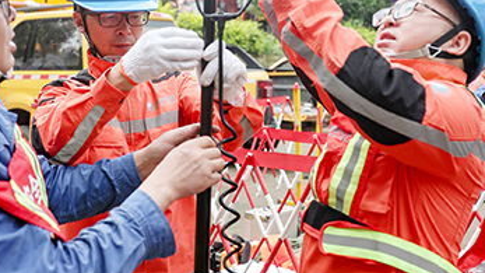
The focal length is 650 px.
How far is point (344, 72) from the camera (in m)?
1.255
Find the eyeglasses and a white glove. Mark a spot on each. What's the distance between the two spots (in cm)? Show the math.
Eyeglasses: at (404, 11), depth ≈ 150.1 cm
White glove: at (162, 53), depth ≈ 143.1 cm
Gap in the image plane ≈ 56.3 cm
Depth gap = 150.1 - 143.1 = 7.0 cm
Total distance = √(gap in the image plane² + depth gap²) = √(56.3² + 7.0²) = 56.7 cm
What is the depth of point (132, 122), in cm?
179.9
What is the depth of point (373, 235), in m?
1.363
